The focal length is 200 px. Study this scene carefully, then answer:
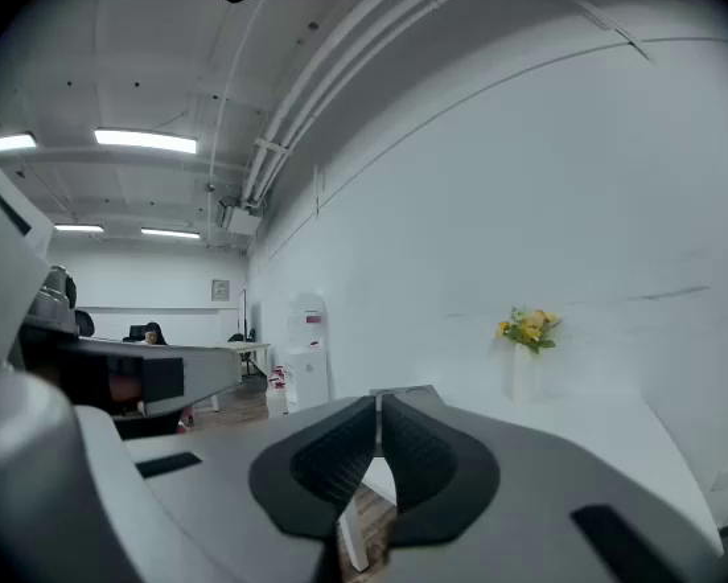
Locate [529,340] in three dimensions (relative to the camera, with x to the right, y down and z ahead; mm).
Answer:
(485, 142, 472)

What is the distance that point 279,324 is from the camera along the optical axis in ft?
8.905

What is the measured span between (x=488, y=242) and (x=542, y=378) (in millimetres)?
543

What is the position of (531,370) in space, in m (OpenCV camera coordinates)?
(0.512, 0.241, 0.470)

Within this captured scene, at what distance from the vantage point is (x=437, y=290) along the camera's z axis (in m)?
0.868

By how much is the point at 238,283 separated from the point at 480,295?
247.11 inches

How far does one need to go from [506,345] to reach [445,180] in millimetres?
779

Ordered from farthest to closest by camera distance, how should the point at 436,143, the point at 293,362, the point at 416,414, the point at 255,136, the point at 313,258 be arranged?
the point at 255,136 > the point at 313,258 > the point at 293,362 > the point at 436,143 > the point at 416,414

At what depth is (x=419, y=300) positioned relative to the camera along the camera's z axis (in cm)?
94.4

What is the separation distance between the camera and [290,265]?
96.85 inches

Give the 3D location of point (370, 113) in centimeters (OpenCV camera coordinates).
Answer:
(3.2, -147.8, 135.1)

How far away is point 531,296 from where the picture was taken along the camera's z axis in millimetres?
560

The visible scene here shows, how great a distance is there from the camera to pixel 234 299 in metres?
5.290

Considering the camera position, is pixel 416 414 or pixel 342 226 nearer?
pixel 416 414

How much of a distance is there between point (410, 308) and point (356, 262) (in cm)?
55.8

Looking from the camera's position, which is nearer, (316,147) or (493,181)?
(493,181)

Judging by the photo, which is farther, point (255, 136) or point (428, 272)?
point (255, 136)

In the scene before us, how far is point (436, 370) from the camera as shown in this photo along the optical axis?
0.843m

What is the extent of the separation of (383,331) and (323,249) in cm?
101.3

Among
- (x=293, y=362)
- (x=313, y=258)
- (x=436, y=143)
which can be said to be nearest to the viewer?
(x=436, y=143)

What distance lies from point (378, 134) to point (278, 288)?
2355 mm

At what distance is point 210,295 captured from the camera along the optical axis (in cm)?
485.1

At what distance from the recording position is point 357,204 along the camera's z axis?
139.6 centimetres
